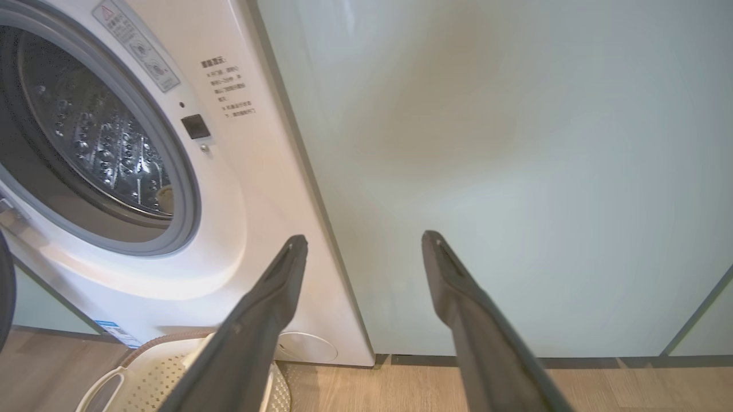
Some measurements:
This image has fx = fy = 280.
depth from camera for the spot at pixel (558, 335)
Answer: 14.6 inches or so.
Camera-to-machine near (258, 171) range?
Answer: 10.8 inches or so.
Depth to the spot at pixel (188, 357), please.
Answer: Estimated at 20.0 inches.
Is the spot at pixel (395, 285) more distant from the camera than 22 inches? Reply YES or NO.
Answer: NO.
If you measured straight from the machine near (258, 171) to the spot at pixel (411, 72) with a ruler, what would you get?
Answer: I get 6.6 inches.
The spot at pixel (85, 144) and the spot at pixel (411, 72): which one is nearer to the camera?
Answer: Closer: the spot at pixel (411, 72)
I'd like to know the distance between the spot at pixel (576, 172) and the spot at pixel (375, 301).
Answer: Around 10.6 inches.
